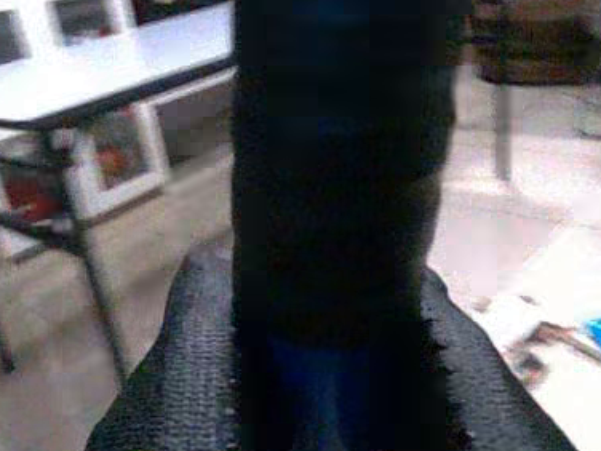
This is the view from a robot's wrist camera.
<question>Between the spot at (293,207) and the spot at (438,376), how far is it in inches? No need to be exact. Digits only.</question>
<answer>1</answer>
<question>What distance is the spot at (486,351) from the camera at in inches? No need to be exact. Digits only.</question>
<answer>3</answer>
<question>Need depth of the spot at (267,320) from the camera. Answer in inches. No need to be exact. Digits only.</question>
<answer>3</answer>
